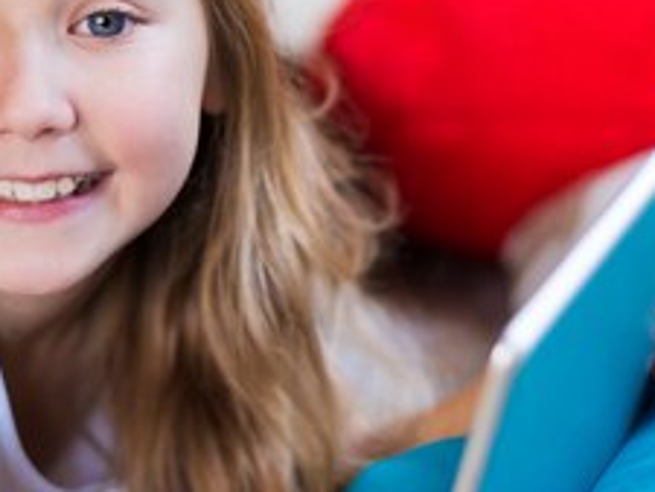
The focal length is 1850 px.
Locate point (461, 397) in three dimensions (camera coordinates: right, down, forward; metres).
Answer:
(0.08, 0.10, 1.18)

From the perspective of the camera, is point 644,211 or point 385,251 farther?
point 385,251

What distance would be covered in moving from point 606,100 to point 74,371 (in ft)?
1.64

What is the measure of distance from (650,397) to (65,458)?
41cm

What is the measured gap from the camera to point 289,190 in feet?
3.72

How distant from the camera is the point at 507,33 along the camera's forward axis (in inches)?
58.5

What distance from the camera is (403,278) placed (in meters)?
1.67

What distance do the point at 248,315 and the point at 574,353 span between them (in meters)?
0.45

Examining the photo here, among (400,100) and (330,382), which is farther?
(400,100)

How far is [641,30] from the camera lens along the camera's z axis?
146 centimetres

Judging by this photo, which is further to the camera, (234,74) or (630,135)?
(630,135)

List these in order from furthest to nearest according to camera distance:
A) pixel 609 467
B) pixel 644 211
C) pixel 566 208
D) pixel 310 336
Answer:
pixel 566 208 > pixel 310 336 > pixel 609 467 > pixel 644 211

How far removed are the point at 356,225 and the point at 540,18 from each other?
0.33 metres

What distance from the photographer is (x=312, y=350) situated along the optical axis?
119 cm

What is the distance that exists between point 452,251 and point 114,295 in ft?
1.75

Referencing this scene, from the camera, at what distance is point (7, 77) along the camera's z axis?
0.92 metres

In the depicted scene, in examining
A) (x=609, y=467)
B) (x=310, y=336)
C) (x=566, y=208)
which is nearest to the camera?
(x=609, y=467)

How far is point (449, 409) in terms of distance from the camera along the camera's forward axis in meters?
1.18

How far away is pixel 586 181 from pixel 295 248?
0.38 meters

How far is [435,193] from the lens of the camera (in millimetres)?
1555

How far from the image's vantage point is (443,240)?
1622 mm

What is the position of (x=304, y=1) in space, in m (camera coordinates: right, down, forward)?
(-0.03, -0.31, 2.38)

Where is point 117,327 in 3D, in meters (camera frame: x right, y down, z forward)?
(-0.14, 0.05, 1.19)
